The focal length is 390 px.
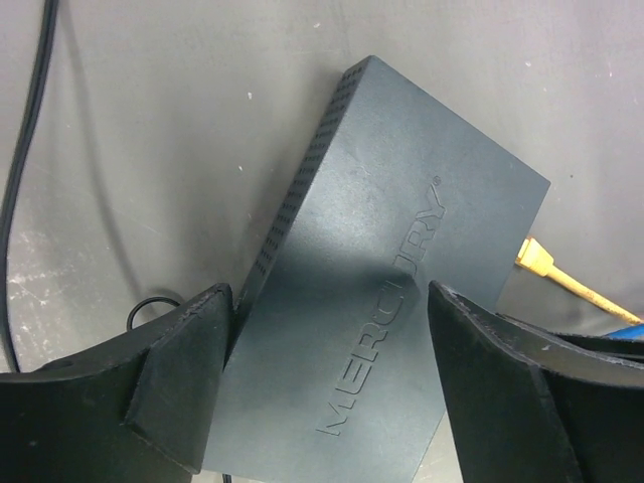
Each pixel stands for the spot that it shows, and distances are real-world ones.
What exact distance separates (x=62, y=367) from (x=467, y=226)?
139mm

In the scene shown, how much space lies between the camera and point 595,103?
203 millimetres

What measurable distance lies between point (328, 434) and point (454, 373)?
63 mm

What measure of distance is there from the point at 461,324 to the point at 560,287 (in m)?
0.139

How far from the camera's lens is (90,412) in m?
0.062

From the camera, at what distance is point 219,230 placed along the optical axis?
0.501 feet

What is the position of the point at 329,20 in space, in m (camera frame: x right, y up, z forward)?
(0.001, 0.087, 0.154)

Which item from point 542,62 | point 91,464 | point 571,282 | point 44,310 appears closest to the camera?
point 91,464

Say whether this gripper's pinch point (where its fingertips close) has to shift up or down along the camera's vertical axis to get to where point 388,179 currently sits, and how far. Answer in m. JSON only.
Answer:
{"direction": "up", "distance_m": 0.042}

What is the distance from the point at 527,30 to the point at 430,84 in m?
0.059

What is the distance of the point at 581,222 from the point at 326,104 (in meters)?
0.156

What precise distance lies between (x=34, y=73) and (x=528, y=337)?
0.543 ft

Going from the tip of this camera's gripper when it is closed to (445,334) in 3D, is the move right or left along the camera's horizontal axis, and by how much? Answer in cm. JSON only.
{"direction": "right", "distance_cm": 3.6}

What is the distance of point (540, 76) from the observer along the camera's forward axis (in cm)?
19.0

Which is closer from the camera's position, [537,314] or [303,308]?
[303,308]

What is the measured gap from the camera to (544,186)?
0.169 meters

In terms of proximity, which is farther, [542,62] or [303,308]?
[542,62]

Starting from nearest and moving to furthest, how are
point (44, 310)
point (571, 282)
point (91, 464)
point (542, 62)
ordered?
point (91, 464) < point (44, 310) < point (542, 62) < point (571, 282)

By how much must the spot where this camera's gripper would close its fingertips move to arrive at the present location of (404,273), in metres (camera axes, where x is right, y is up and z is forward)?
(0.029, 0.007, 0.002)

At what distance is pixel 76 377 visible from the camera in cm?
6.2

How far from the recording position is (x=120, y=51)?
0.436 ft

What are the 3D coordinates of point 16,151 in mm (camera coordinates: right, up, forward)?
(-102, 30, 128)

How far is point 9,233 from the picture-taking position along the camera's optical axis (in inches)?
5.14

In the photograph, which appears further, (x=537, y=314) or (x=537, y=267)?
(x=537, y=314)

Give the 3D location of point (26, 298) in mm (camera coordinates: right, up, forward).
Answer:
(-105, -20, 135)

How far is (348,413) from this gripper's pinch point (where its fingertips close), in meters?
0.048

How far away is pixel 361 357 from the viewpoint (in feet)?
0.496
